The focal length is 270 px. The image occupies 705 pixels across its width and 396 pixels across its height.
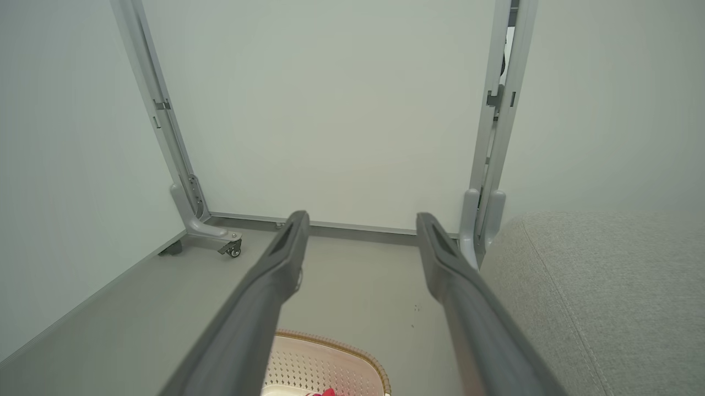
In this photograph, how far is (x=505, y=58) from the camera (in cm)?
63.4

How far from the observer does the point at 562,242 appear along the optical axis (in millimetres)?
390

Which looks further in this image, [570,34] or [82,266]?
[82,266]

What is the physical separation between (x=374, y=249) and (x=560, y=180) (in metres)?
0.60

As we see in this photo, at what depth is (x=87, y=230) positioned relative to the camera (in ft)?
2.23

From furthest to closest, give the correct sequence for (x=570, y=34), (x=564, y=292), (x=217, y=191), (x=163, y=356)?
(x=217, y=191) → (x=163, y=356) → (x=570, y=34) → (x=564, y=292)

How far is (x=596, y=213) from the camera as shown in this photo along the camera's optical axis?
42.6 cm

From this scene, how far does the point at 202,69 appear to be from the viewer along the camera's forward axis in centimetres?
82.2

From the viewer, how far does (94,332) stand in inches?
28.10

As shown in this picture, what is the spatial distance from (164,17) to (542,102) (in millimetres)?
1097

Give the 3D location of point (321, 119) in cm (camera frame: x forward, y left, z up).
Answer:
(81.7, 10.1, 30.9)

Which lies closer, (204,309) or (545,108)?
(545,108)

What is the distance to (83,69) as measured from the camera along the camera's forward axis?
2.038ft

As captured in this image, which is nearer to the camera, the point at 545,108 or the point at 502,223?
the point at 545,108

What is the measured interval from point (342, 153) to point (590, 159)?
688 mm

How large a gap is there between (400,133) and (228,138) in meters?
0.59

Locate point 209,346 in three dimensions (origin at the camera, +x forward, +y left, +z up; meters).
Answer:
(0.060, 0.034, -0.029)

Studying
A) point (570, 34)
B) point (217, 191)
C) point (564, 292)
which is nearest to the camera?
point (564, 292)

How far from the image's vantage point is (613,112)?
622mm

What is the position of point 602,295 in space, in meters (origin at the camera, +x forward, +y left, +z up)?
(0.296, -0.285, -0.087)

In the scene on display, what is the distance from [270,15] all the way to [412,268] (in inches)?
33.60

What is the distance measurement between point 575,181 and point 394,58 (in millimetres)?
597

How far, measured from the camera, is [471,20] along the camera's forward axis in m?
0.61
